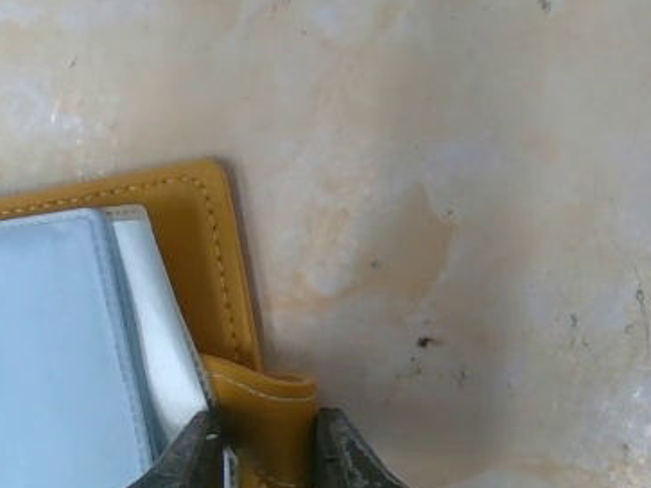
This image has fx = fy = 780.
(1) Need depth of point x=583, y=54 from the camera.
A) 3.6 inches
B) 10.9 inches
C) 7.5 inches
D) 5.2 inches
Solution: D
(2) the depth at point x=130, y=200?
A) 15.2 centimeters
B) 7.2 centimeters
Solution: A
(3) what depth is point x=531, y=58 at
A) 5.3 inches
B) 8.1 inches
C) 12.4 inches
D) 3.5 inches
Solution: A
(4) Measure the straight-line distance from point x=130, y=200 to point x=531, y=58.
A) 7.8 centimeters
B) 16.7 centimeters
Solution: A
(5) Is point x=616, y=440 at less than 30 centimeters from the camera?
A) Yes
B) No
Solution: A
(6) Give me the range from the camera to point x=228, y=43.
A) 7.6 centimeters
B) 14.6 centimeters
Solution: B
